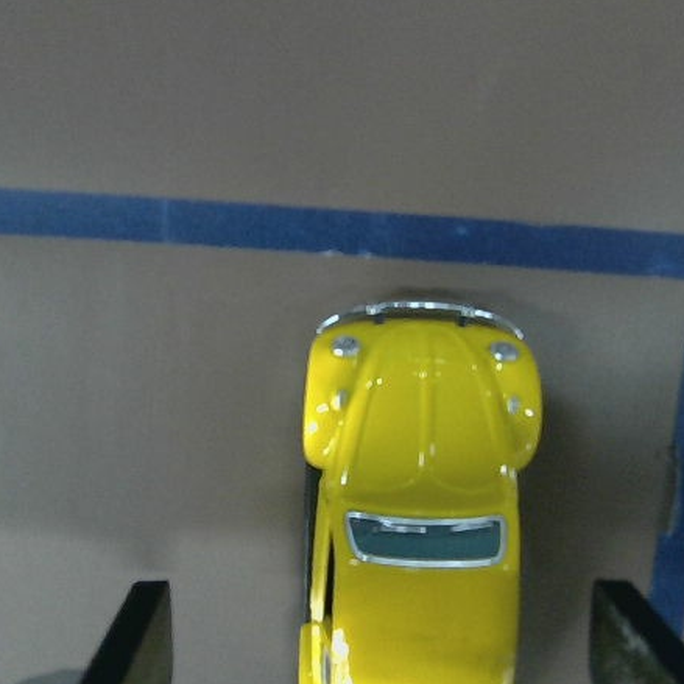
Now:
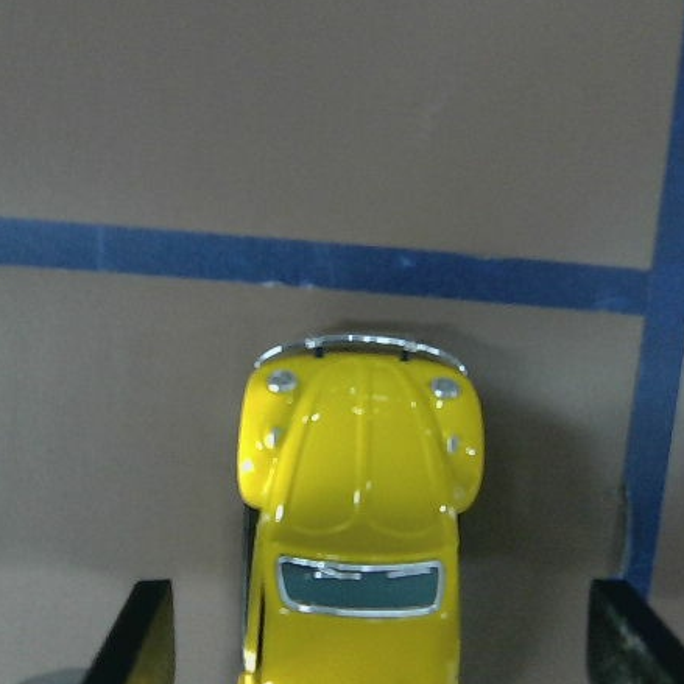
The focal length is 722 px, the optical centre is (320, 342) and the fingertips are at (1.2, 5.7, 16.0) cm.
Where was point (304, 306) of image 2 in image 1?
[363, 274]
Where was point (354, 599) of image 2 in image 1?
[420, 551]
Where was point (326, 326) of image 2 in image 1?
[384, 293]
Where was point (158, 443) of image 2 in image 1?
[222, 407]
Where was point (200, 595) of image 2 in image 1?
[263, 553]
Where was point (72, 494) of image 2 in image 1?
[141, 457]
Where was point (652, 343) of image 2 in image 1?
out of view
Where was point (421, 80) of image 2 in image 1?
[476, 52]
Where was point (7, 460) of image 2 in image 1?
[78, 424]
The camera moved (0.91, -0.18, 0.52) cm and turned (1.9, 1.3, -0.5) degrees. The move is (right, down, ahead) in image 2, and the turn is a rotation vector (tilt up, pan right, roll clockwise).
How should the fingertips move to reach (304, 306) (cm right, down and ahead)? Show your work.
In image 1: (363, 274)
Lens distortion: small
With the camera's turn undone = (363, 274) rotated by (-1.9, -1.3, 0.5) degrees = (347, 298)
Parallax in x = 347 - 304 = 43 px
Pixels from centre = 347 - 320 = 27 px
Depth = (focal length × move right - pixels from centre × move ahead) / parallax = (722 × 0.91 - 27 × 0.52) / 43 = (657.02 - 14.04) / 43 = 642.98 / 43 = 15.0 cm
Right of the camera = (x - centre x) × depth / focal length = (304 - 320) × 15.0 / 722 = -0.3 cm
Down from the camera = (y - centre y) × depth / focal length = (306 - 342) × 15.0 / 722 = -0.7 cm
Offset = (right, down, depth) - fingertips = (-0.3, -0.7, 15.0) - (1.2, 5.7, 16.0) = (-1.5, -6.4, -1.0) cm
Between the fingers? no
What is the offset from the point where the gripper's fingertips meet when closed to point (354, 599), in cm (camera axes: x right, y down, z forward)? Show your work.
In image 1: (420, 551)
Lens distortion: small
With the camera's turn undone = (420, 551) rotated by (-1.9, -1.3, 0.5) degrees = (402, 577)
Parallax in x = 402 - 354 = 48 px
Pixels from centre = 402 - 320 = 82 px
Depth = (focal length × move right - pixels from centre × move ahead) / parallax = (722 × 0.91 - 82 × 0.52) / 48 = (657.02 - 42.64) / 48 = 614.38 / 48 = 12.8 cm
Right of the camera = (x - centre x) × depth / focal length = (354 - 320) × 12.8 / 722 = 0.6 cm
Down from the camera = (y - centre y) × depth / focal length = (599 - 342) × 12.8 / 722 = 4.6 cm
Offset = (right, down, depth) - fingertips = (0.6, 4.6, 12.8) - (1.2, 5.7, 16.0) = (-0.6, -1.1, -3.2) cm
Between the fingers? maybe
